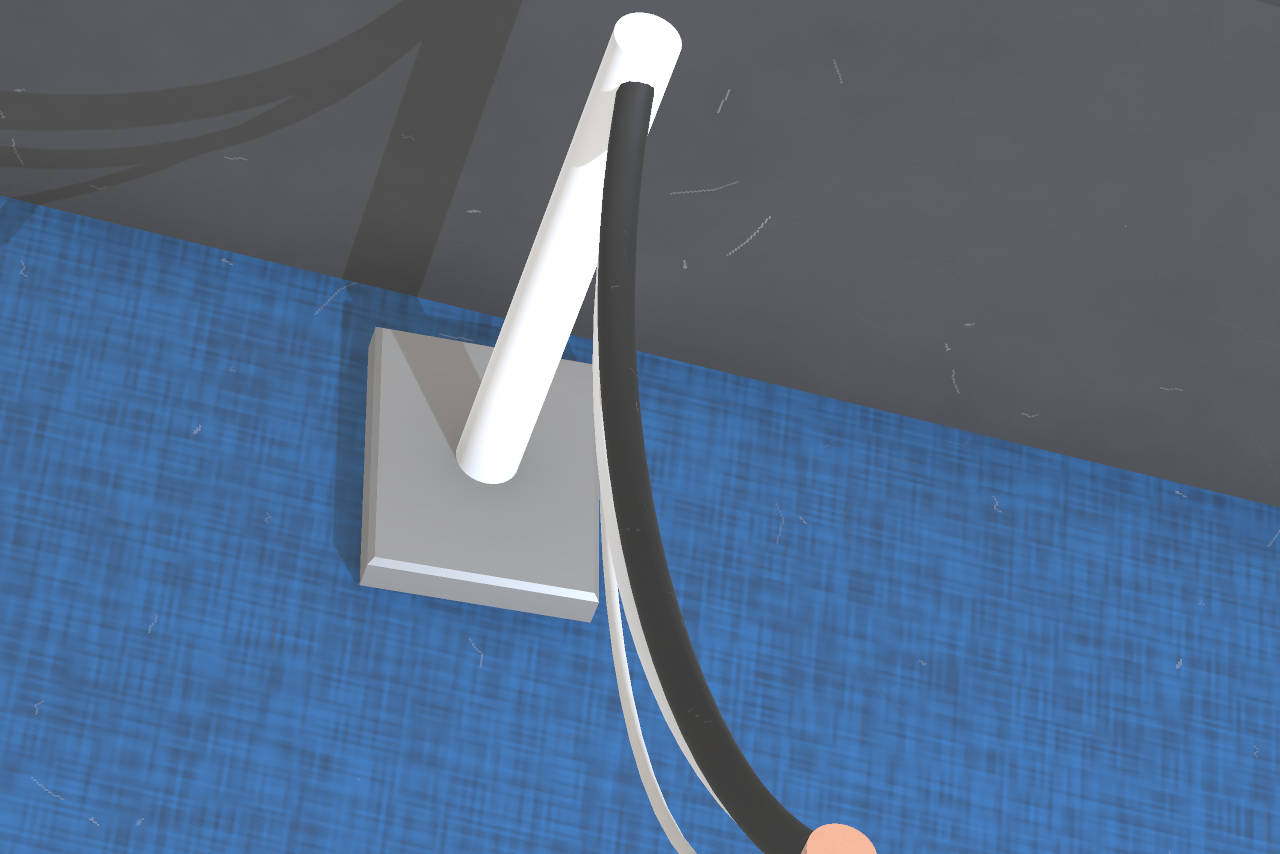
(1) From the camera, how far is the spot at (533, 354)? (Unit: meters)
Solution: 1.69 meters
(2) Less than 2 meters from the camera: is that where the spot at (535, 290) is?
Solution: Yes
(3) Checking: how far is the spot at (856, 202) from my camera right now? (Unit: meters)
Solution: 1.75 meters
